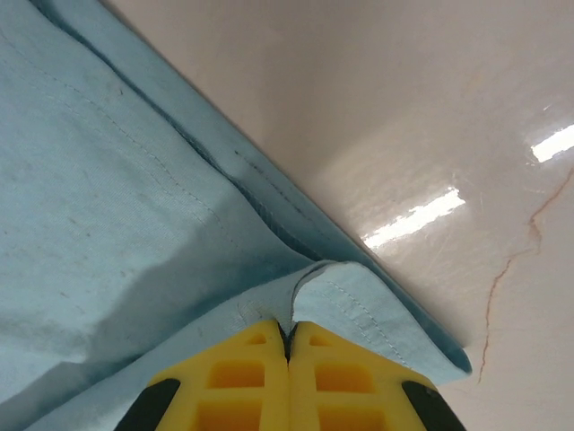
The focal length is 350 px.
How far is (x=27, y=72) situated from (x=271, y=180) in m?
0.079

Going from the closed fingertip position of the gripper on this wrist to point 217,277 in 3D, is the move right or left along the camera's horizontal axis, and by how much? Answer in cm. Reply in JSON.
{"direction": "left", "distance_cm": 2.8}

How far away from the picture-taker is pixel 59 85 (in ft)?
0.346

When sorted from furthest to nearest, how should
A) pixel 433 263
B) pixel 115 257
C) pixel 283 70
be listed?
pixel 115 257
pixel 433 263
pixel 283 70

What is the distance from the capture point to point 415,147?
0.099m

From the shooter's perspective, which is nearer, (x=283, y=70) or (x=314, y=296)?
(x=283, y=70)

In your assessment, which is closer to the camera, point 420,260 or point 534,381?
point 420,260

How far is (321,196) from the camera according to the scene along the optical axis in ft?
0.368

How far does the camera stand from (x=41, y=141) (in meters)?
0.117

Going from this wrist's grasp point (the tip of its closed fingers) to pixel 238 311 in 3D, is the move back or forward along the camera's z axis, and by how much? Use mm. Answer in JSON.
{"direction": "forward", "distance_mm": 29}

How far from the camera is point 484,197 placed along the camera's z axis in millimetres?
105

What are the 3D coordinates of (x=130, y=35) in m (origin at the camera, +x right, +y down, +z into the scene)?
(-0.041, -0.047, 0.092)

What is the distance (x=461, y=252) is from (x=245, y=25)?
9.6 cm

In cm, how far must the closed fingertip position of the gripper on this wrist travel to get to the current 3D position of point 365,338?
5.7

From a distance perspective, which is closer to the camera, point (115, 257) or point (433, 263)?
point (433, 263)

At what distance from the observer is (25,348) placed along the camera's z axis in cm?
19.2

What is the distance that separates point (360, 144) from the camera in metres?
0.101

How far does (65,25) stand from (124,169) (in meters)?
0.044

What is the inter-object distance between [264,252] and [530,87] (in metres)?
0.092

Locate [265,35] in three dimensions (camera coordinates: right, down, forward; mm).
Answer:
(-5, -45, 88)

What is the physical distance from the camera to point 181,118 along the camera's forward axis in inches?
4.08

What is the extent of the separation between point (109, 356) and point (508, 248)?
190 mm

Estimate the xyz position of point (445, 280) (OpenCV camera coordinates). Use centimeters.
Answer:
(5.7, 2.3, 12.4)

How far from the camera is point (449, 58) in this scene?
0.086m

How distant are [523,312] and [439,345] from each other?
33mm

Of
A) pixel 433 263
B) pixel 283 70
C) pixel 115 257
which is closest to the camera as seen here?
pixel 283 70

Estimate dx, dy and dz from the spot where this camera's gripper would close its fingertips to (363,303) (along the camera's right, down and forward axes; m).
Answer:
(0.028, -0.001, 0.037)
